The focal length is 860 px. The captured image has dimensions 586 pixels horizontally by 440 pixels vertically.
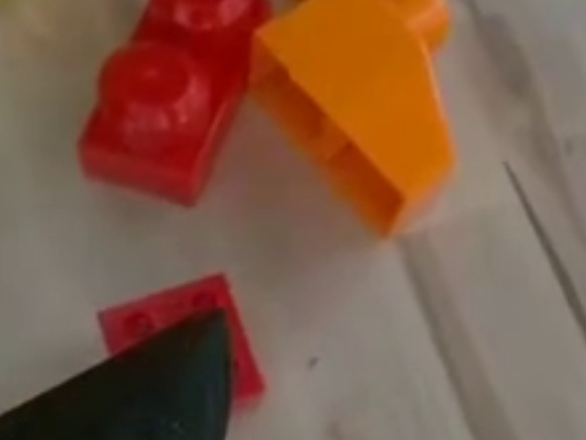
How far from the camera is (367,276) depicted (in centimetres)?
24.7

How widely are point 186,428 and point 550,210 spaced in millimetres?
190

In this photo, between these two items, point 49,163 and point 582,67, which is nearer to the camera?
point 49,163

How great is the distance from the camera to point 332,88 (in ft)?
0.768

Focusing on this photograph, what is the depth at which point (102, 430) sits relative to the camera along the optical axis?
79 mm

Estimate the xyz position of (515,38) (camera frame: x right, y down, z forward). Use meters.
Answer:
(0.075, -0.061, 0.283)

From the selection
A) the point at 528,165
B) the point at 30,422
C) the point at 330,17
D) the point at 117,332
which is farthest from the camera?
the point at 528,165

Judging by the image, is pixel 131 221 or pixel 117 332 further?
pixel 131 221

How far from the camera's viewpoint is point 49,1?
0.271m

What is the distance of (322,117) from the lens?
244 millimetres

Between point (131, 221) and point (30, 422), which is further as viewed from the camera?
point (131, 221)

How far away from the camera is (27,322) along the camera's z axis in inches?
9.26

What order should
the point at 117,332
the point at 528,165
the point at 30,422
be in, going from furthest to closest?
the point at 528,165 > the point at 117,332 > the point at 30,422

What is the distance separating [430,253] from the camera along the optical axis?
25.2 cm

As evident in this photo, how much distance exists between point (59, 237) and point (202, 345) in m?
0.154

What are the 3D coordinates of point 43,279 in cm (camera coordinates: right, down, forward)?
(-6.3, 1.5, 24.0)

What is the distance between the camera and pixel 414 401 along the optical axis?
9.26 inches

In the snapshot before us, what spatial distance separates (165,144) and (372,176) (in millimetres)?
55

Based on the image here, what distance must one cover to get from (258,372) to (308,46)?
0.087 meters

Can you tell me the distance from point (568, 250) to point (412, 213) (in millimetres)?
52

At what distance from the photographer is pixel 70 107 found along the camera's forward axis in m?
0.259

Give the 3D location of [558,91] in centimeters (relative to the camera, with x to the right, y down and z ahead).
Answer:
(8.7, -4.3, 27.7)

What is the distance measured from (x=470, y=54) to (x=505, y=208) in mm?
55
